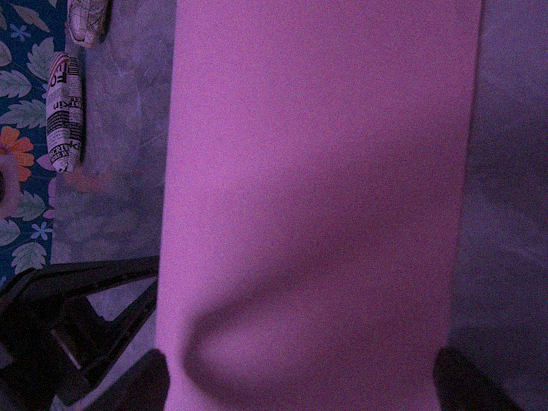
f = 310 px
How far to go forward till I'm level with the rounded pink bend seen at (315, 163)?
About 24 mm.
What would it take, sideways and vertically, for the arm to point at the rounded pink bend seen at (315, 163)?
Right: 6 mm; up: 54 mm.
